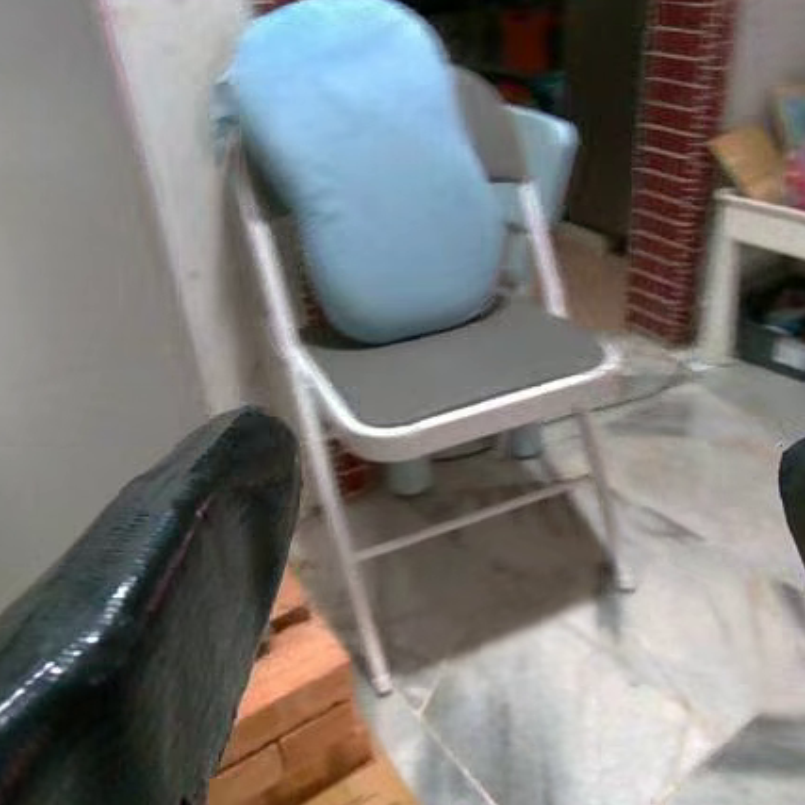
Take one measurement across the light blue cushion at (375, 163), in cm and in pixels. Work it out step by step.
Real span ≈ 26.6 cm
Opposite edges: (281, 197), (464, 133)
Apparent span = sqrt((464 - 281)^2 + (197 - 133)^2) = 194 px
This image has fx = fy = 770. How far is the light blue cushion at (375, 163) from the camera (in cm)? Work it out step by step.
Depth = focal length * real span / apparent span = 770 * 26.6 / 194 = 105.6 cm
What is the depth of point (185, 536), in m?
0.069
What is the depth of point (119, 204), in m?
0.589
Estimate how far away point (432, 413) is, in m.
0.894
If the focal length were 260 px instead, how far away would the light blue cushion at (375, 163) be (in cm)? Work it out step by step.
Depth = focal length * real span / apparent span = 260 * 26.6 / 194 = 35.6 cm
